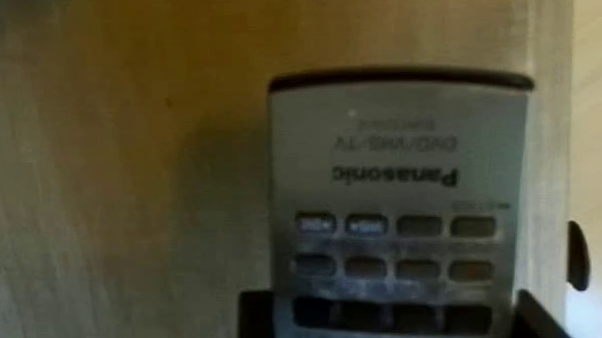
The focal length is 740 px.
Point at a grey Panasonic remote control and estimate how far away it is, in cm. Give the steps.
Location: (394, 140)
Opposite edges: (273, 281), (513, 284)
Size in pixels = √((513 − 273)² + (284 − 281)²) = 240 px
True size ≈ 4.8 cm
Depth = focal length × true size / size in pixels = 740 × 4.8 / 240 = 14.8 cm
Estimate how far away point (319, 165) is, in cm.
14.5
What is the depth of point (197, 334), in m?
0.236
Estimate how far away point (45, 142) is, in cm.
20.5
